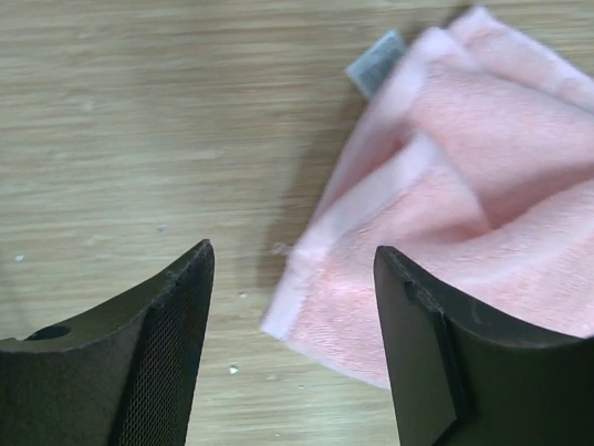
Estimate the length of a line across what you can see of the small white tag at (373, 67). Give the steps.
Actual size: about 3.1 cm
Endpoints: (356, 85), (403, 38)
Apparent size = sqrt((403 - 356)^2 + (85 - 38)^2) = 66 px
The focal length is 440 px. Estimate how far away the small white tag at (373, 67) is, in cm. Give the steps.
Depth = focal length * actual size / apparent size = 440 * 3.1 / 66 = 20.7 cm
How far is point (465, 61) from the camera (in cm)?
19.9
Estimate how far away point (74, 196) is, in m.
0.23
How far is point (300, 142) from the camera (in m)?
0.22
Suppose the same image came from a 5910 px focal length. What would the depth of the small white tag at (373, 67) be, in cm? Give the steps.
Depth = focal length * actual size / apparent size = 5910 * 3.1 / 66 = 277.6 cm
